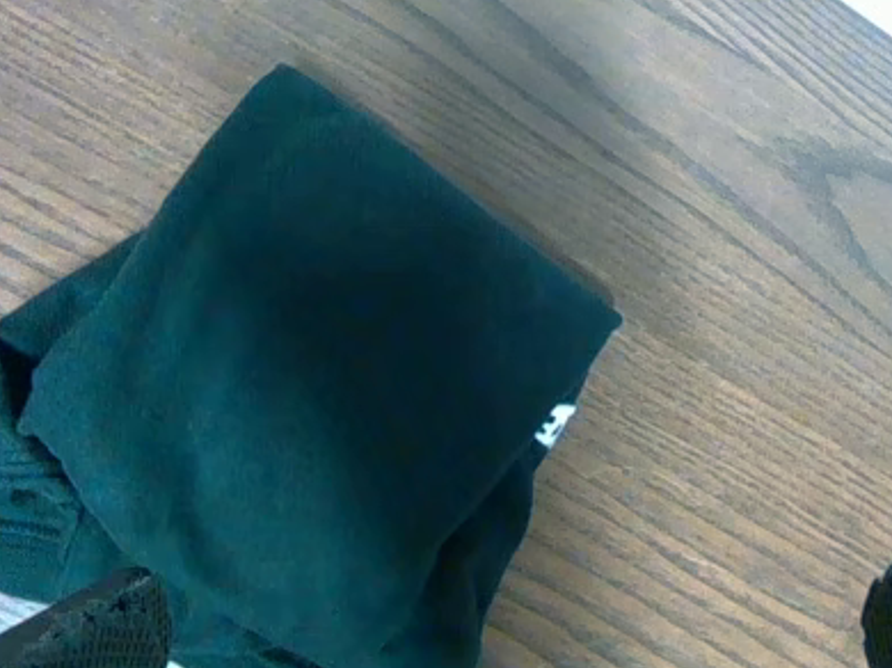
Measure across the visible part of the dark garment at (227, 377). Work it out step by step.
Real span ≈ 16.9 cm
Edges: (34, 297), (528, 503)
Span in the image = √((528 − 34)² + (503 − 297)²) = 535 px
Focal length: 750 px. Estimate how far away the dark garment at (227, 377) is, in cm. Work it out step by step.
Depth = focal length × real span ÷ span in the image = 750 × 16.9 ÷ 535 = 23.7 cm
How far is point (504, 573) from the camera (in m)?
0.267
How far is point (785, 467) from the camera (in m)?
0.310
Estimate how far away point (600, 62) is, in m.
0.321
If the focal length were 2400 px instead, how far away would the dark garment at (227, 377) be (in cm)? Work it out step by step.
Depth = focal length × real span ÷ span in the image = 2400 × 16.9 ÷ 535 = 75.8 cm
